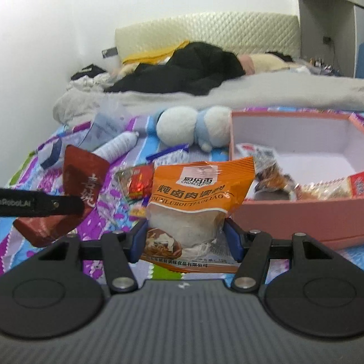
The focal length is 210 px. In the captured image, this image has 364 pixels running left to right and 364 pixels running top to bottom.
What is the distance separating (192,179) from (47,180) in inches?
22.19

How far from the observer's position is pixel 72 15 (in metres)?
1.42

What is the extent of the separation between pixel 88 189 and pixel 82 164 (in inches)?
1.05

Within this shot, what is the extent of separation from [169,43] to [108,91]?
1129mm

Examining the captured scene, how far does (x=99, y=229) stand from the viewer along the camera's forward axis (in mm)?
375

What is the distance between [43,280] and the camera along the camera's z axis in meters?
0.05

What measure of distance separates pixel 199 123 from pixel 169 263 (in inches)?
17.53

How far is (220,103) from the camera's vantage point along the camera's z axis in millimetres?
665

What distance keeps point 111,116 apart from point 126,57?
1556mm

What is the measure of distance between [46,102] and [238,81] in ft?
4.75

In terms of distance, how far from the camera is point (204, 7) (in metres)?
1.42

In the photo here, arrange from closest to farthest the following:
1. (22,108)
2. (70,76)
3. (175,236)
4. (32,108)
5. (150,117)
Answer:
(175,236) < (150,117) < (22,108) < (32,108) < (70,76)

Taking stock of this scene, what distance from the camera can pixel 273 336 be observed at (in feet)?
0.12

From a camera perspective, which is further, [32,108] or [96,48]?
[96,48]

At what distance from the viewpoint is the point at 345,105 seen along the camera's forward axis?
628 mm

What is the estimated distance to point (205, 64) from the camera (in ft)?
2.92

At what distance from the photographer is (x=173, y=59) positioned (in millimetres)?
924

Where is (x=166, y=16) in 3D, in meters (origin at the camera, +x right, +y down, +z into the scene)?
(-0.152, -1.557, 1.504)

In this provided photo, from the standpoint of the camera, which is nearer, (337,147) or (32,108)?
(337,147)

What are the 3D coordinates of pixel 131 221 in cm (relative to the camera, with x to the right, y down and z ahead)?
(-9.6, 7.6, 38.7)

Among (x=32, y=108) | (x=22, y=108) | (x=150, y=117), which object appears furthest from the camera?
(x=32, y=108)

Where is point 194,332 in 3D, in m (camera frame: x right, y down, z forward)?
(0.003, 0.035, 0.039)

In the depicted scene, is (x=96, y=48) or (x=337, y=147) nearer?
(x=337, y=147)
